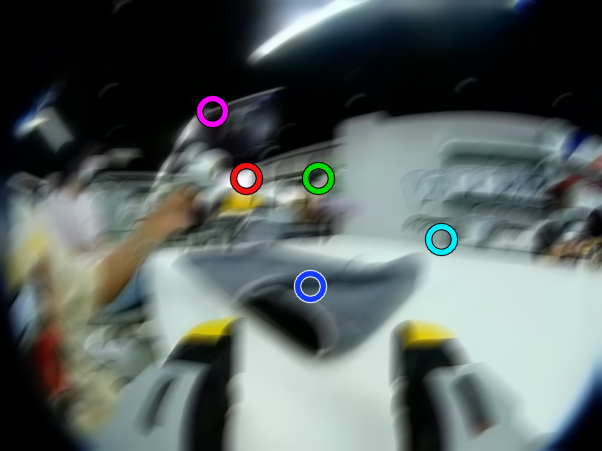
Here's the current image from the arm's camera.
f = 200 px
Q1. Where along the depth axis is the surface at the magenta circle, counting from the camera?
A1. Roughly 915 millimeters.

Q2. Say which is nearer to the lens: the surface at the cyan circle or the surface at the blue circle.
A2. The surface at the blue circle.

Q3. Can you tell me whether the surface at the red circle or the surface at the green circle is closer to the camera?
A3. The surface at the red circle.

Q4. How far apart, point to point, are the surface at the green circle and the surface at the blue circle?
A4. Roughly 4216 millimeters.

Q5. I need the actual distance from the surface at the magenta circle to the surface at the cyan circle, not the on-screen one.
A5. Roughly 2846 millimeters.

